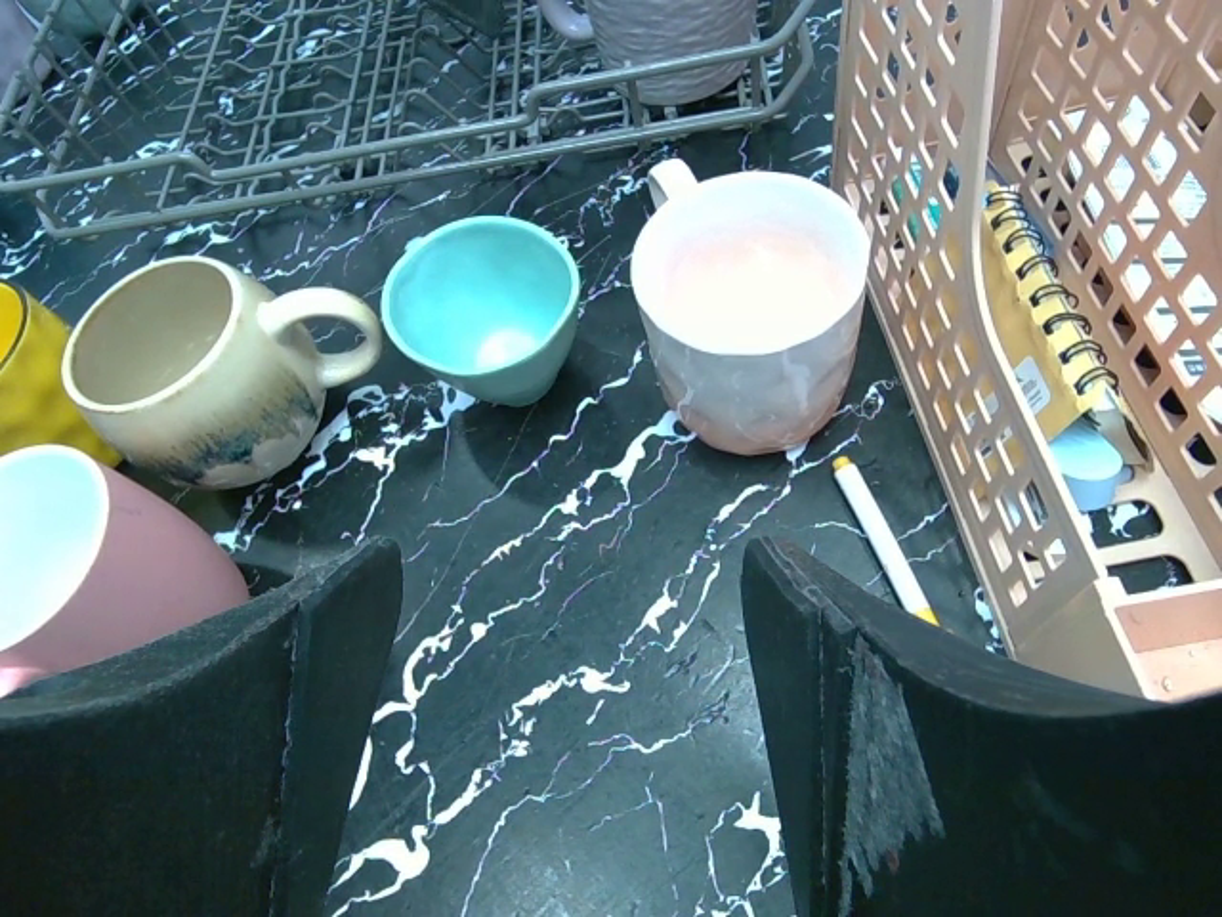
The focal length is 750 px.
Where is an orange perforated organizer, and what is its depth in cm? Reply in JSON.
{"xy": [1093, 109], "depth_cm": 29.4}
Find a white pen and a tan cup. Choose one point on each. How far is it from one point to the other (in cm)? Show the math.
White pen: pixel (854, 488), depth: about 31.5 cm
Tan cup: pixel (197, 371), depth: about 30.8 cm
Gap across the image: about 27.7 cm
Depth gap = 31.5 - 30.8 = 0.7 cm
Distance = sqrt(gap across the image^2 + depth gap^2) = sqrt(27.7^2 + 0.7^2) = 27.7 cm
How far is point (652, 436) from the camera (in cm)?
35.5
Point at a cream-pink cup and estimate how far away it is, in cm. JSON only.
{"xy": [107, 572], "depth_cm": 26.3}
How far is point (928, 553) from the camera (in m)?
0.30
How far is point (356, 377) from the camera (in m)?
0.37
